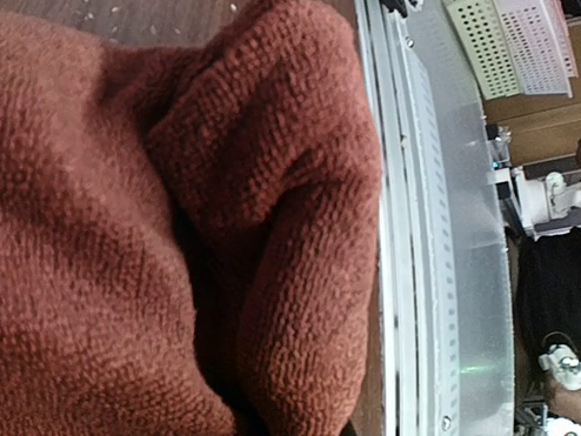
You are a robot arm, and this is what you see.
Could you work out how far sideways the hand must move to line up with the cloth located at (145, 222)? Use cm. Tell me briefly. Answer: Best guess: 2.7 cm to the left.
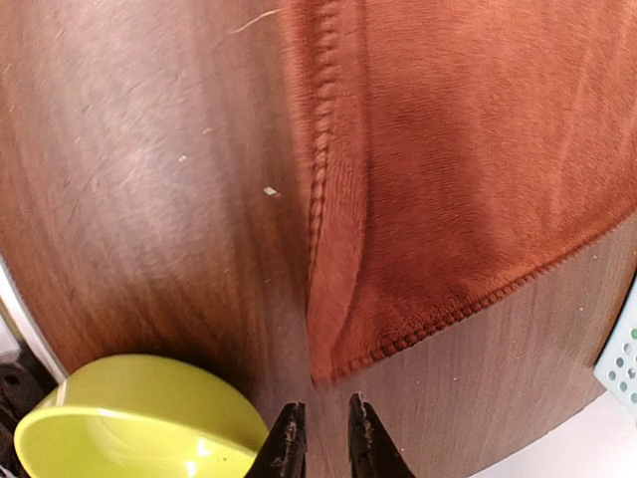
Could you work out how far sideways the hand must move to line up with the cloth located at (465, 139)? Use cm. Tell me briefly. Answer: Best guess: 5.2 cm to the right.
